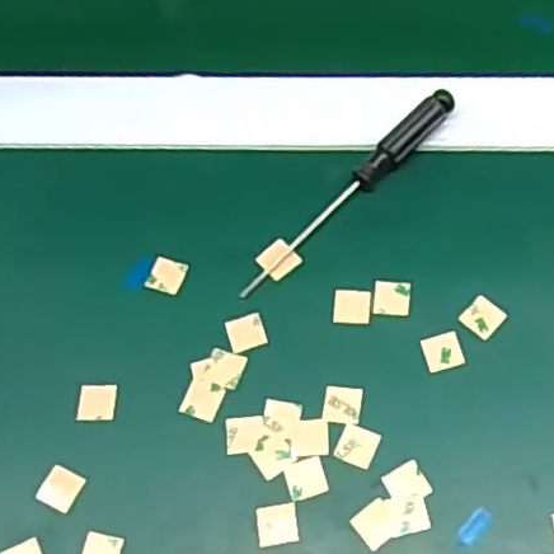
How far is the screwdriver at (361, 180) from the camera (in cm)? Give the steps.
Edge pixels: (243, 299), (450, 92)
True span across the line of sight ≈ 13.2 cm
Span in the image = √((450 − 243)² + (299 − 92)²) = 293 px
Focal length ≈ 800 px
Depth = focal length × true span / span in the image = 800 × 13.2 / 293 = 36.0 cm
